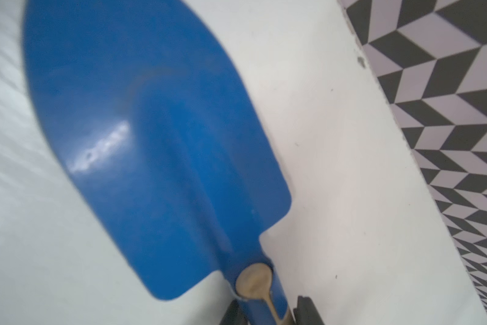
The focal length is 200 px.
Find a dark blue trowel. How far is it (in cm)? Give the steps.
Position in the image: (153, 191)
Endpoints: (83, 197), (257, 117)
Span in pixels = √((257 − 83)² + (197 − 117)²) = 192 px
True span ≈ 6.6 cm
Distance from the camera = focal length × true span / span in pixels = 200 × 6.6 / 192 = 6.9 cm
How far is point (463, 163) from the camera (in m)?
0.147
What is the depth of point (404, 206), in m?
0.156
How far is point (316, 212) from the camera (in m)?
0.116
